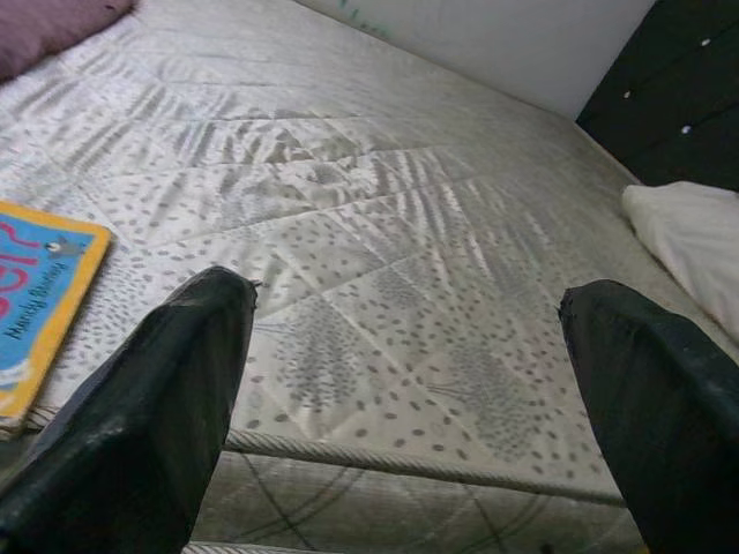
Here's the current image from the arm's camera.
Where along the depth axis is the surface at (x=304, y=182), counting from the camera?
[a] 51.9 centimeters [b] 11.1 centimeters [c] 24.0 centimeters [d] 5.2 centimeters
[a]
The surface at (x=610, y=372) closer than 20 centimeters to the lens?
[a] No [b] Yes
[b]
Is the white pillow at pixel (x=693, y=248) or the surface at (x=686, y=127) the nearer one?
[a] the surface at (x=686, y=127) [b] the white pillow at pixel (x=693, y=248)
[b]
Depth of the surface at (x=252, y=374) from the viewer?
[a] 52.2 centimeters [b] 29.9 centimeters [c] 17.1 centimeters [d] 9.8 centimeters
[b]
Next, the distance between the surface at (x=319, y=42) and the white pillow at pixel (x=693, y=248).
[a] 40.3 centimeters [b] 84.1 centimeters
[b]
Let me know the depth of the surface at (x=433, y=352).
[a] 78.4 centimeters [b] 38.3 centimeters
[b]
